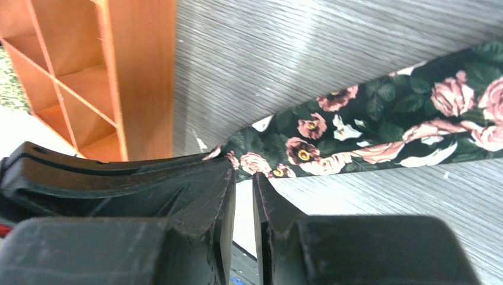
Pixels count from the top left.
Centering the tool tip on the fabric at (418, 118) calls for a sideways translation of 0.08 meters right.
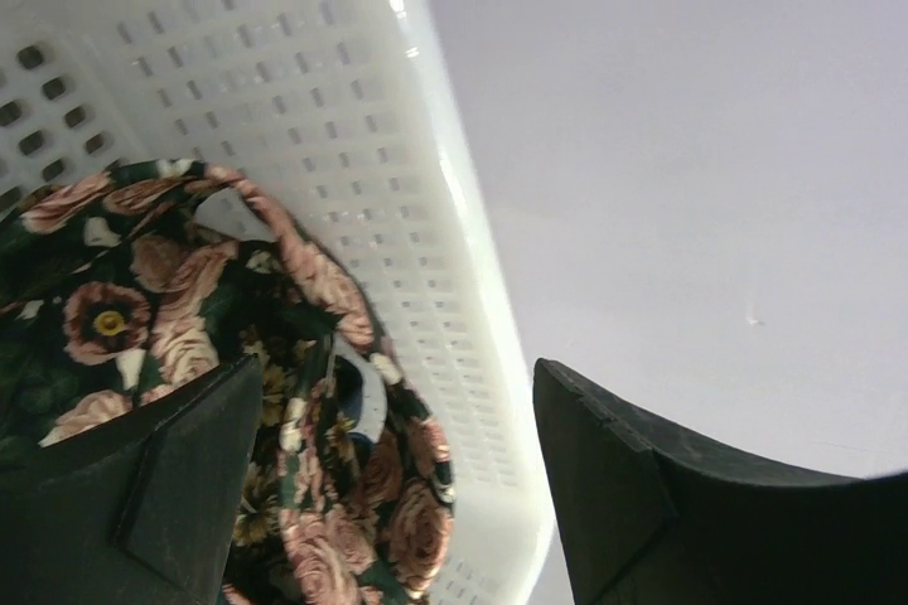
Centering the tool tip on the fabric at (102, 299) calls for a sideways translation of 0.08 meters left.
